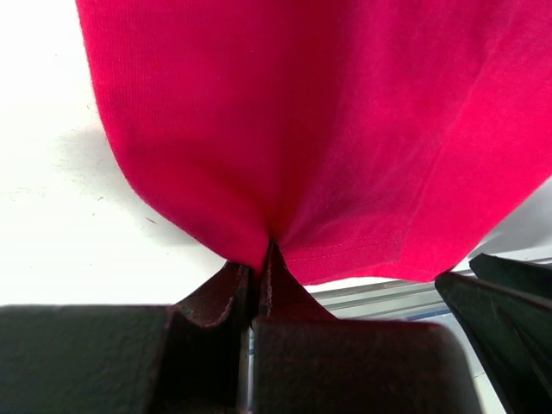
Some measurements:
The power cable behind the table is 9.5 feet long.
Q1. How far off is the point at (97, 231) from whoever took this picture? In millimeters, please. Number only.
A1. 125

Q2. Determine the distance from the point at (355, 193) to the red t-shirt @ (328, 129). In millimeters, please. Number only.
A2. 38

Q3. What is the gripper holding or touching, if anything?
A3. The gripper is pinching the edge of a piece of red cloth.

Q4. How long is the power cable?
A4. 9.5 feet

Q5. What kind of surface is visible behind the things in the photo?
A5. It is a plain white surface with a few small specks on it.

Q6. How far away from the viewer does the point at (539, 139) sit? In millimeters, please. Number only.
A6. 141

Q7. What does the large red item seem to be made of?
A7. Soft fabric

